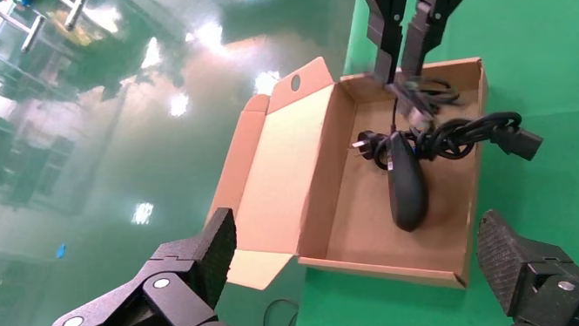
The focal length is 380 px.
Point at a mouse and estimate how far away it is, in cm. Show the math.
Location: (406, 185)
Edges: (403, 138), (411, 231)
Size in the image = √((411 − 403)² + (231 − 138)²) = 93 px
Physical size ≈ 9.4 cm
Depth = focal length × physical size ÷ size in the image = 380 × 9.4 ÷ 93 = 38.4 cm
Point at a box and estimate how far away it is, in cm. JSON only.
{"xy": [338, 174], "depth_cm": 47.7}
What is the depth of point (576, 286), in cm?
10.2
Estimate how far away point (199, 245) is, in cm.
12.7
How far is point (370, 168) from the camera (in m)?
0.46
